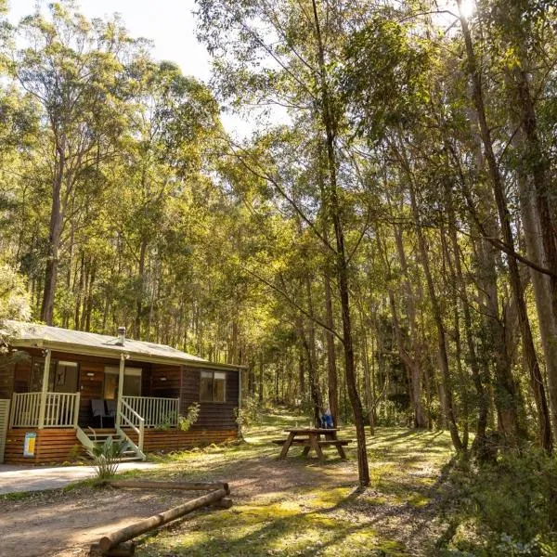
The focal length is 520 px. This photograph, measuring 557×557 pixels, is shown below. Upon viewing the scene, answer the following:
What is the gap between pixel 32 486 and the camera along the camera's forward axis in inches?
334

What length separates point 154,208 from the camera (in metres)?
24.8

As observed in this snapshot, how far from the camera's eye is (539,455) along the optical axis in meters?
4.78

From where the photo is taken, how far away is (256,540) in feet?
16.2

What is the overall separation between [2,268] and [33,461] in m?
4.48

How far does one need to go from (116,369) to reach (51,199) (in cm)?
1362

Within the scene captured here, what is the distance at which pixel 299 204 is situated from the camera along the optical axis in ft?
41.4

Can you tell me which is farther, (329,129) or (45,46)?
(45,46)

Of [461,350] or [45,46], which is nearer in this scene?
[461,350]

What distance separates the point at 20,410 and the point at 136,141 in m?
15.8

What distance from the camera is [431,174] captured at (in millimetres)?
7328

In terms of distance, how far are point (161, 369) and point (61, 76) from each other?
14.4m

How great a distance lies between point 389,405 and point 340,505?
81.1 feet

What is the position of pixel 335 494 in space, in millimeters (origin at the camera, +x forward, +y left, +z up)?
(7453, -825, -3117)

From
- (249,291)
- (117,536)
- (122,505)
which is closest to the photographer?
(117,536)

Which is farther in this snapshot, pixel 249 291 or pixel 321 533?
pixel 249 291

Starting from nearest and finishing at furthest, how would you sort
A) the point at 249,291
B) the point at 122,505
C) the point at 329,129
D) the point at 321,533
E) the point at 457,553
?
1. the point at 457,553
2. the point at 321,533
3. the point at 122,505
4. the point at 329,129
5. the point at 249,291

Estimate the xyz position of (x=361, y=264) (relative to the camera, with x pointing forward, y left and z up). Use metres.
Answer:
(21.00, -3.38, 0.59)

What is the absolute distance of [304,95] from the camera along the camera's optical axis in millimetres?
10234

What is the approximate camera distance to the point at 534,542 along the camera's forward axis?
3.49 m

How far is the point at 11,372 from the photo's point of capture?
13.4 metres

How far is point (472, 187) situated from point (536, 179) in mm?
1409

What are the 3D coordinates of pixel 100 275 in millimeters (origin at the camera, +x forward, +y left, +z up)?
(31953, 11008, 201)
